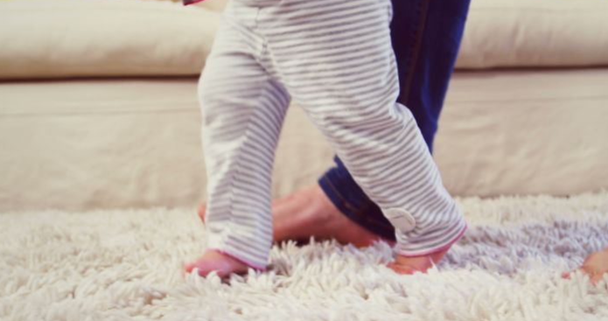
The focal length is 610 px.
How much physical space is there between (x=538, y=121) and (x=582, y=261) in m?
0.59

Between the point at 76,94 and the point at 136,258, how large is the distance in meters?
0.55

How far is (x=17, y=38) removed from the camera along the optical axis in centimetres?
113

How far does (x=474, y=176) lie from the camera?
1.19 metres

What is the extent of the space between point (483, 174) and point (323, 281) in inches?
27.6

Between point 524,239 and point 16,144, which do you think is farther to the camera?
point 16,144

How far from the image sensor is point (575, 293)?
490 millimetres

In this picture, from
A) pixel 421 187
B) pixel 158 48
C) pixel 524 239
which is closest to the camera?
pixel 421 187

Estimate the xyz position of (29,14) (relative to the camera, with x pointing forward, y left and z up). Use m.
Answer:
(1.16, 0.52, 0.28)

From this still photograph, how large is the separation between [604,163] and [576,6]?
32cm

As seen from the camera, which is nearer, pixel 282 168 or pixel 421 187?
pixel 421 187

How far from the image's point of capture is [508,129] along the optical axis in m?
1.18

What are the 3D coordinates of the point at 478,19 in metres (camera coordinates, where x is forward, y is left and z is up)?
(1.17, -0.34, 0.27)

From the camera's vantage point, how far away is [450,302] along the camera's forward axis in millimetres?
460

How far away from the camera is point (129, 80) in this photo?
117 centimetres

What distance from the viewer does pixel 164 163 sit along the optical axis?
1.15 meters

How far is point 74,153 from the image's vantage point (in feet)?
3.75

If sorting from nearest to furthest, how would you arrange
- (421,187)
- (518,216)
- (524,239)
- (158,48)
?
(421,187) < (524,239) < (518,216) < (158,48)

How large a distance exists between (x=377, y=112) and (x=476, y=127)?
654mm

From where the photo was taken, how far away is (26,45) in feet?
3.72

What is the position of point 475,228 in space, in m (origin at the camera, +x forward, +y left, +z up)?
(0.85, -0.24, -0.10)

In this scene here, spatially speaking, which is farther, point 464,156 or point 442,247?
point 464,156

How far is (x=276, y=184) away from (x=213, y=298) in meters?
0.65
